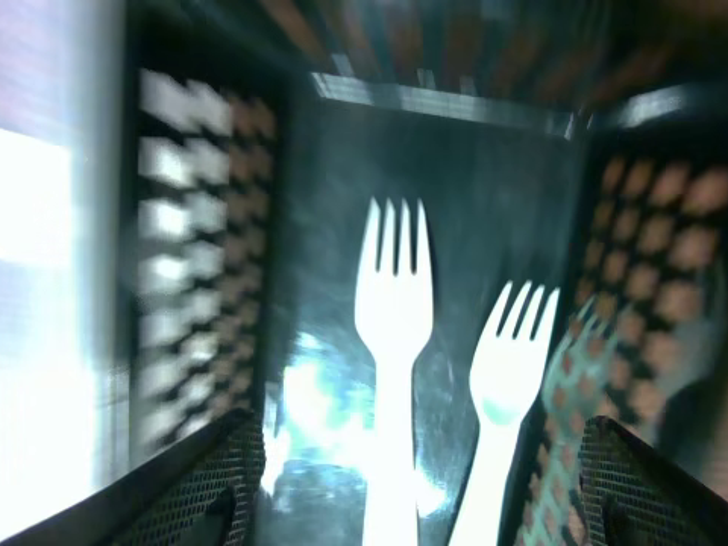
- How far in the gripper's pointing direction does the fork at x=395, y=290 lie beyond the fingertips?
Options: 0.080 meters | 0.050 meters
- 0.080 meters
